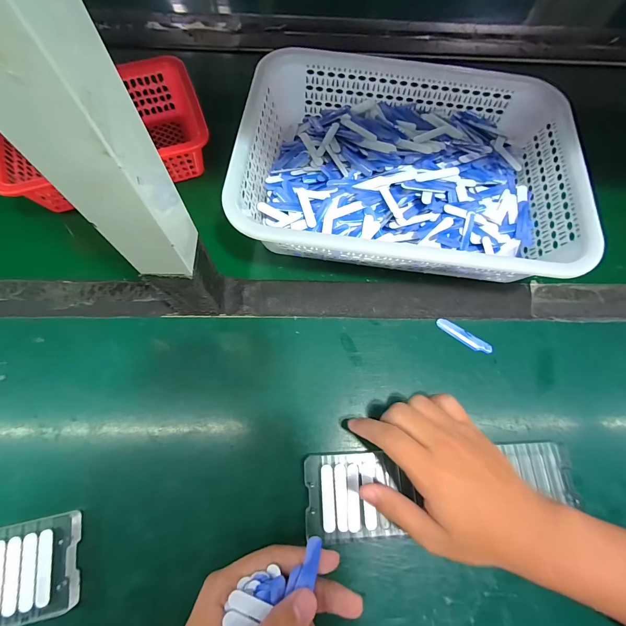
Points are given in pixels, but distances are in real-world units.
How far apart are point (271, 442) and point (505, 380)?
0.245 metres

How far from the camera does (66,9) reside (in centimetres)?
11.2

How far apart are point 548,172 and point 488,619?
1.454 feet

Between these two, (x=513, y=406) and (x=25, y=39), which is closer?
(x=25, y=39)

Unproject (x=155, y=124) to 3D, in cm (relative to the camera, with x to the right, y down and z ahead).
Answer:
(-21.8, -26.1, 43.1)

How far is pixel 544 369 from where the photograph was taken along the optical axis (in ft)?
1.082

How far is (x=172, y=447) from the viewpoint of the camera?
0.942 ft

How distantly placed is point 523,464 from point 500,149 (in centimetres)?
35.6

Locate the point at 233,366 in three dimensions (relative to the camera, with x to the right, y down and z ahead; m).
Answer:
(-0.081, 0.055, 0.317)

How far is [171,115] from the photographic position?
42.8 centimetres

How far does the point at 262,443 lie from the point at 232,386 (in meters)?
0.062

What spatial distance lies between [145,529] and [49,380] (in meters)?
0.169

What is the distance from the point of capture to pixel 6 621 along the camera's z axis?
0.235 m

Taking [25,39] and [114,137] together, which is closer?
[25,39]

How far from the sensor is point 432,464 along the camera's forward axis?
0.233 meters

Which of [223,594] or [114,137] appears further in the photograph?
[223,594]

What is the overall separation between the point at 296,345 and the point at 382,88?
335 millimetres

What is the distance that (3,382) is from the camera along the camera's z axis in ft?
0.994

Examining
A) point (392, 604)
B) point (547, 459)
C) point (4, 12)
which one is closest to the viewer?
point (4, 12)

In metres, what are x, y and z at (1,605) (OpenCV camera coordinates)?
(-0.236, 0.222, 0.236)

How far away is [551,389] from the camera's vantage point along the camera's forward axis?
32.2cm

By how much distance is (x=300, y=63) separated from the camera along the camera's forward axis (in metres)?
0.372

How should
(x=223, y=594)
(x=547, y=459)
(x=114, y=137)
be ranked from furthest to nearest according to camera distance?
(x=547, y=459) → (x=223, y=594) → (x=114, y=137)
